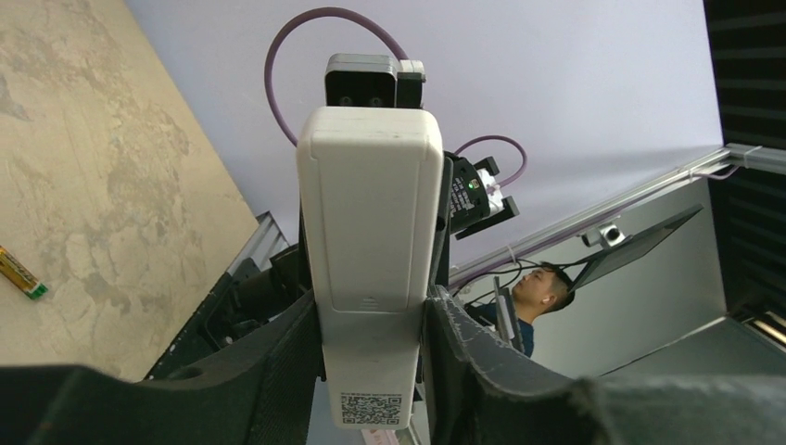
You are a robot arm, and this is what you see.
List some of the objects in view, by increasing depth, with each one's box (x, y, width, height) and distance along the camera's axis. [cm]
black monitor: [571, 204, 132, 87], 77.0 cm
white camera: [581, 222, 45, 27], 83.2 cm

